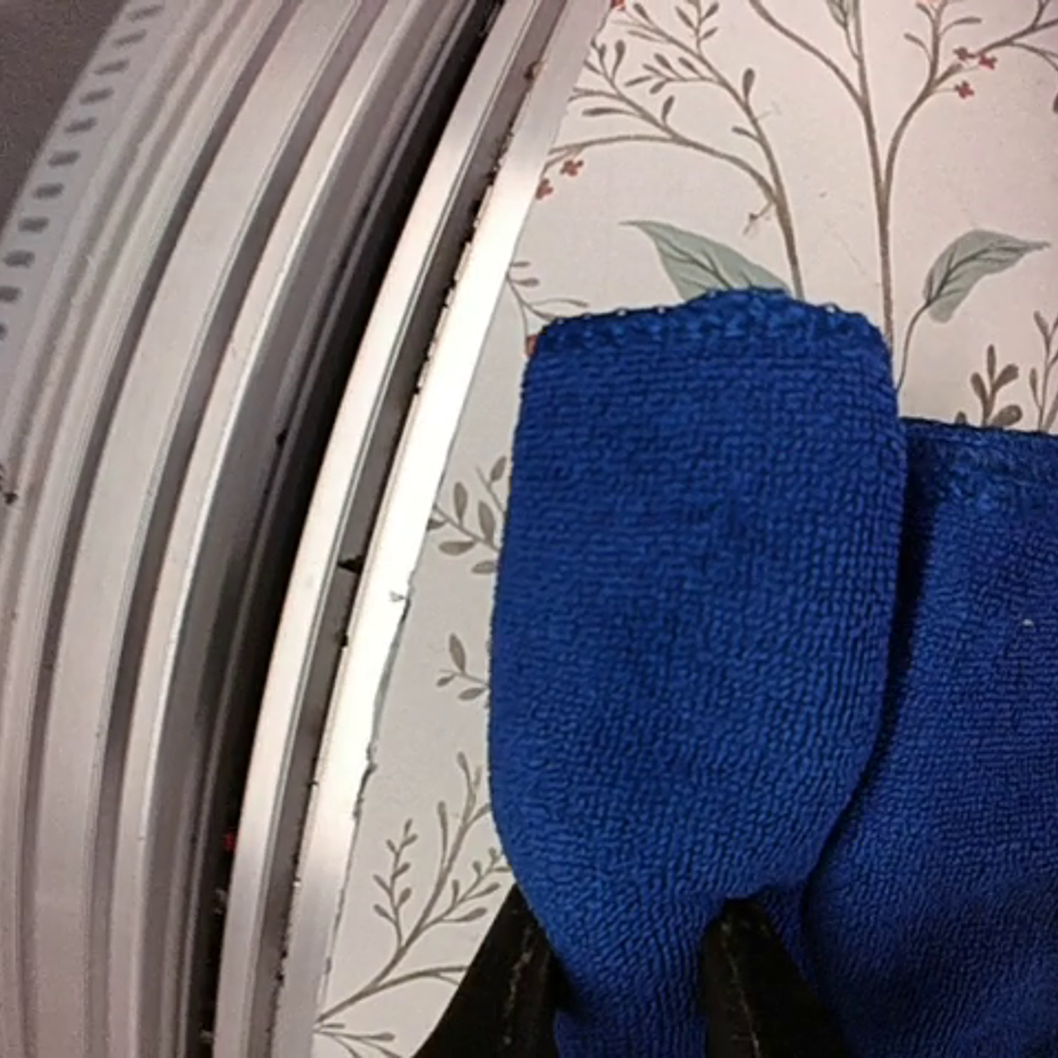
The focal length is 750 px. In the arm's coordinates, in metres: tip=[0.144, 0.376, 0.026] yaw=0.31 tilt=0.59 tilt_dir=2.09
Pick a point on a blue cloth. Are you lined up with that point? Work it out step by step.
Blue cloth: at (1045, 843)
Where the gripper would land: (647, 862)
Gap right in the picture ≈ 0.058 m
Gap up in the picture ≈ 0.005 m
Picture right, in the arm's axes = (cos(yaw), sin(yaw)) = (cos(0.31), sin(0.31)) = (0.952, 0.305)
Picture up, in the arm's axes = (-sin(yaw), cos(yaw)) = (-0.305, 0.952)
Move = gap right × picture right + gap up × picture up = 0.058 × (0.952, 0.305) + 0.005 × (-0.305, 0.952) = (0.054, 0.022) m
New position = tip + move = (0.144, 0.376) + (0.054, 0.022) = (0.198, 0.398) m
Distance to move = √(0.054² + 0.022²) = 0.058 m
Lined up (within 0.02 m)? 0.058 ≥ 0.02, so no
